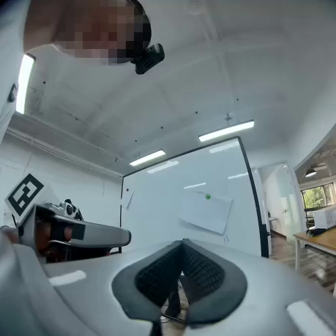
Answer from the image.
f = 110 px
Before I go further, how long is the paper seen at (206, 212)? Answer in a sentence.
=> Based on the photo, the length of the paper seen at (206, 212) is estimated at 30.5 cm.
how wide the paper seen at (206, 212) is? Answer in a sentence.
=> The width across the paper seen at (206, 212) works out to 21.4 cm.
